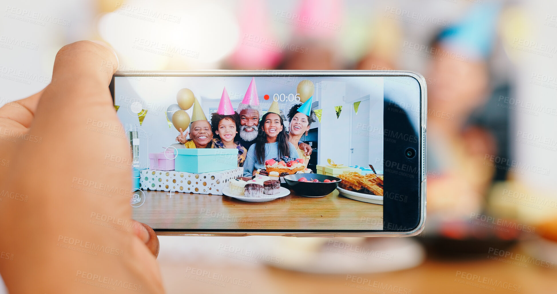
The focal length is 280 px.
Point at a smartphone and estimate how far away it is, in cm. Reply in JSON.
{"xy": [277, 153], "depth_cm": 13.9}
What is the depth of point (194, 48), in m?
0.158
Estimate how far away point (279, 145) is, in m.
0.138
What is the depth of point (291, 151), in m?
0.138
